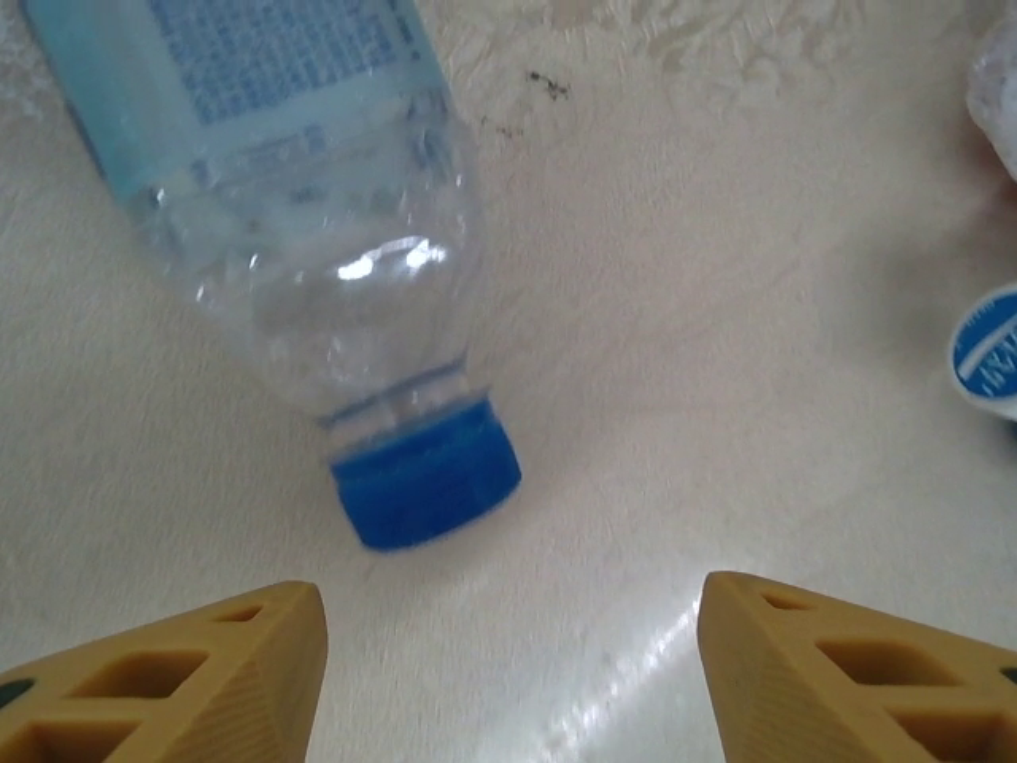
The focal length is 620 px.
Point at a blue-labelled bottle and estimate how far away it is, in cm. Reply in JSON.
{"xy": [280, 142], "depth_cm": 8.6}
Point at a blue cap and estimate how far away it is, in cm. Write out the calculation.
Pixel: (442, 472)
Edges: (348, 514), (510, 445)
Size in the image = sqrt((510 - 348)**2 + (514 - 445)**2) = 176 px
True size ~ 3.0 cm
Depth = focal length * true size / size in the image = 620 * 3.0 / 176 = 10.6 cm
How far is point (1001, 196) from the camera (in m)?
0.178
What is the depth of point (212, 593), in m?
0.129
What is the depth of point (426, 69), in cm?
9.4
